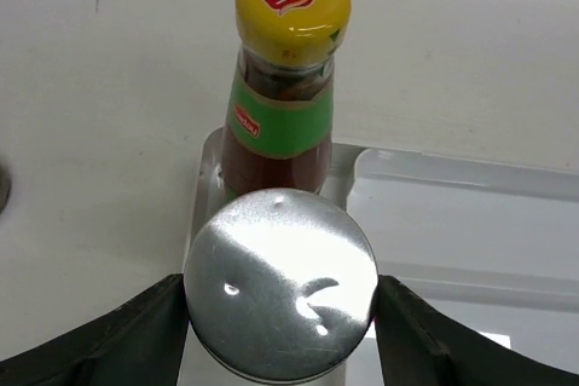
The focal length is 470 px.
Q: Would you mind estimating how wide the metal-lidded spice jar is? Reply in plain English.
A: About 5.4 cm across.
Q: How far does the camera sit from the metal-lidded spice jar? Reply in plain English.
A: 13.3 cm from the camera.
